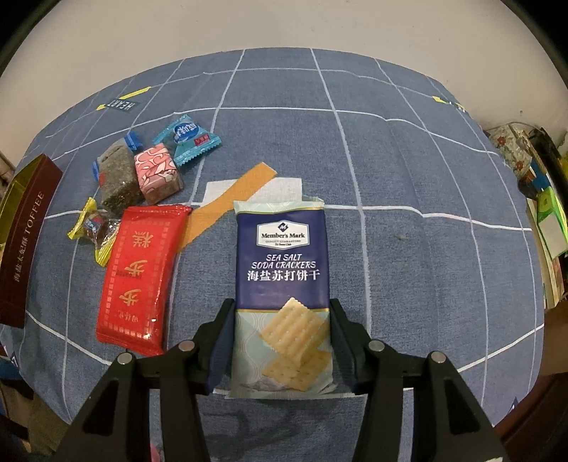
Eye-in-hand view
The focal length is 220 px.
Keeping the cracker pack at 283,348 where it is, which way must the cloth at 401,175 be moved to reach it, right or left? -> left
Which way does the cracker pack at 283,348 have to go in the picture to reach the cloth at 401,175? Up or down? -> up
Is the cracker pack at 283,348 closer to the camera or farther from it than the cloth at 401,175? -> closer
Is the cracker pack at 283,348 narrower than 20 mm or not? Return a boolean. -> False
